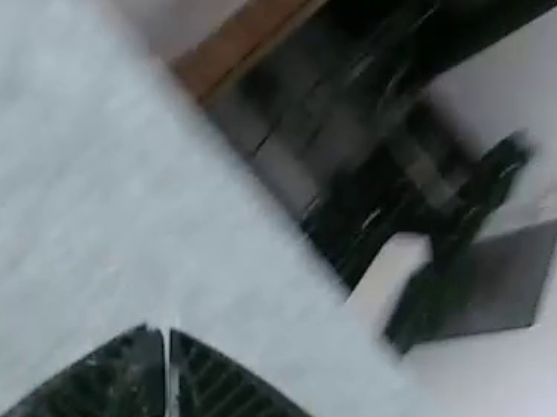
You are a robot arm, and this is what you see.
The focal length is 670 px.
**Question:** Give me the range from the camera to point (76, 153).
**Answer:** 31.3 centimetres

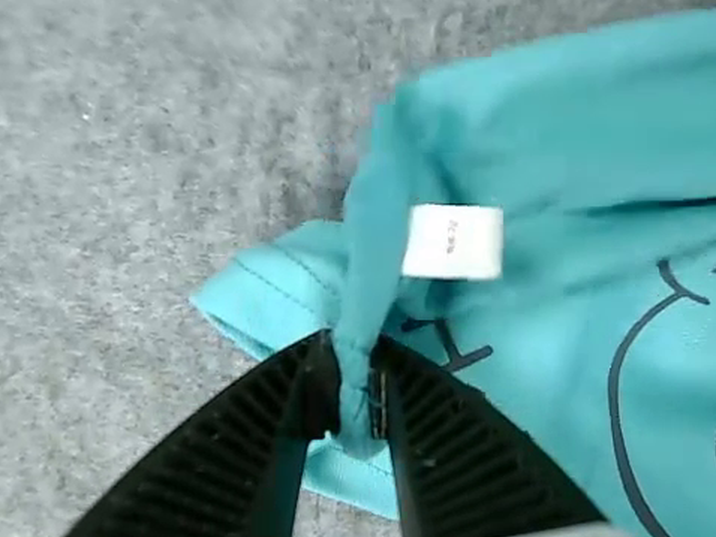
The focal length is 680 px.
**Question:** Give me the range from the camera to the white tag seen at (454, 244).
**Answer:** 13.7 centimetres

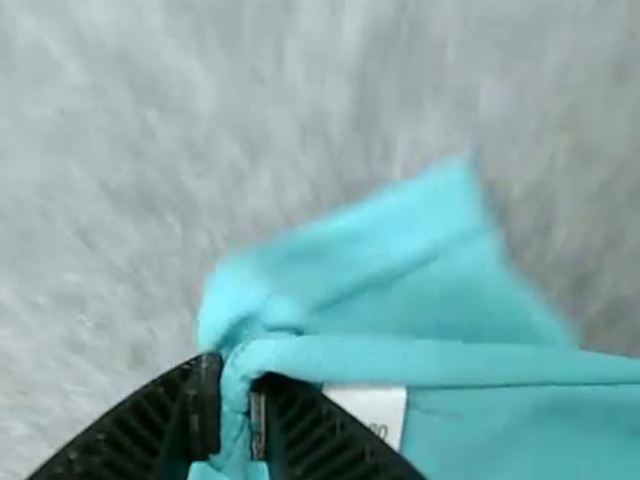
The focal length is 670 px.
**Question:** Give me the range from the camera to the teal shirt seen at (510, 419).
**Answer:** 18.3 centimetres

